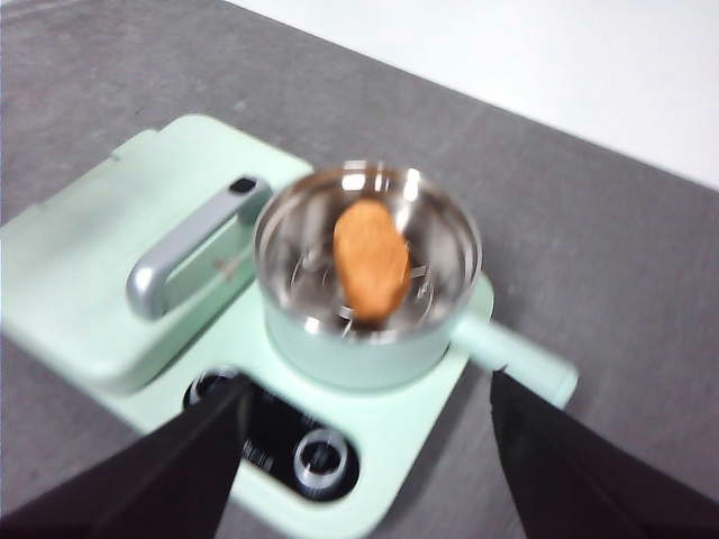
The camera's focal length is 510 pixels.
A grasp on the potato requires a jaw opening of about 51 millimetres.
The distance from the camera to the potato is 337 millimetres.
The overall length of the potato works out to 89 millimetres.
